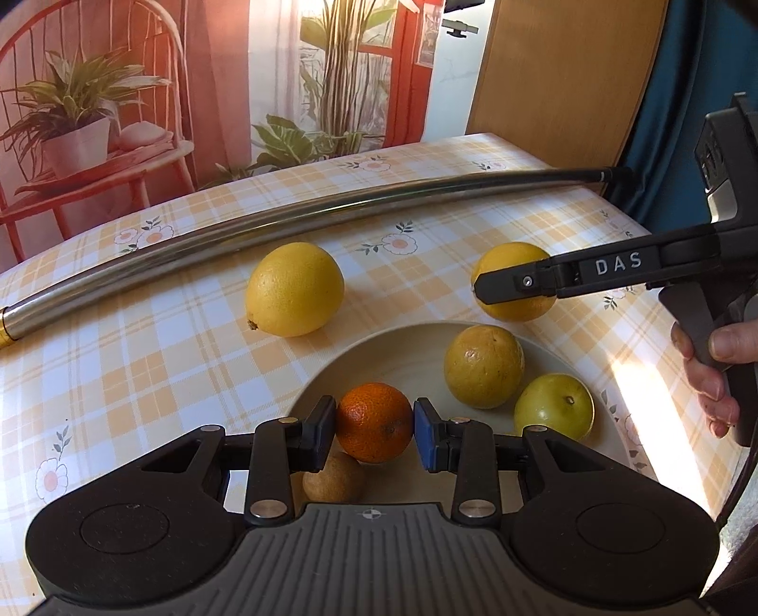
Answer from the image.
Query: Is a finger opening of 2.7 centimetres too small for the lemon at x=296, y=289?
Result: Yep.
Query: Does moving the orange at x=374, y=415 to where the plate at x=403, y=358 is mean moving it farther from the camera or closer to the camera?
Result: Farther.
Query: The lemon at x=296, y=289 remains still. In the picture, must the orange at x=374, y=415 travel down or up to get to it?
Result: Up.
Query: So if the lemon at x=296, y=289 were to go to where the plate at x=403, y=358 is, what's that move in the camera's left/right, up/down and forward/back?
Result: 6.1 centimetres right, 3.9 centimetres down, 0.9 centimetres forward.
